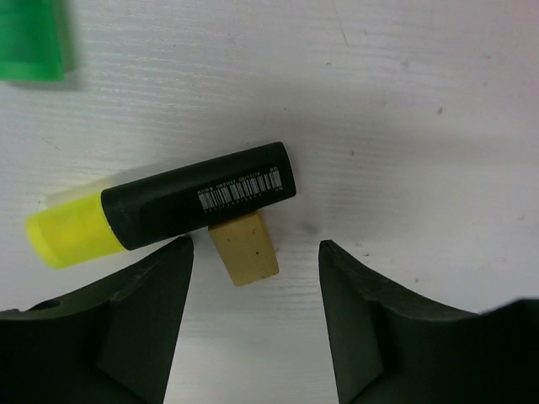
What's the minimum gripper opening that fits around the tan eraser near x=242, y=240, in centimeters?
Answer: 2.2 cm
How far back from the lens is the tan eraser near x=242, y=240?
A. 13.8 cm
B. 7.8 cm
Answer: A
